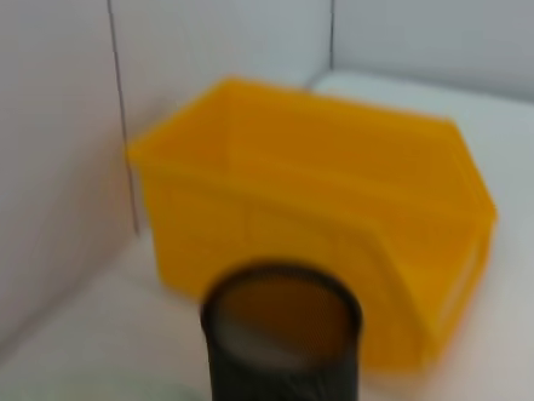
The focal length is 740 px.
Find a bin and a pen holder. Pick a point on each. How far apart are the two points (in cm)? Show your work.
Bin: pixel (320, 231), depth ≈ 44.0 cm
Pen holder: pixel (282, 330), depth ≈ 43.4 cm
Offset in the image plane ≈ 6.1 cm
Depth offset = 44.0 - 43.4 = 0.6 cm
Straight-line distance = √(offset in the image plane² + depth offset²) = √(6.1² + 0.6²) = 6.1 cm
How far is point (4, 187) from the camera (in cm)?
49.1
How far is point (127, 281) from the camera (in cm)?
58.0
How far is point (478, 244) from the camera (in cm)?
50.1
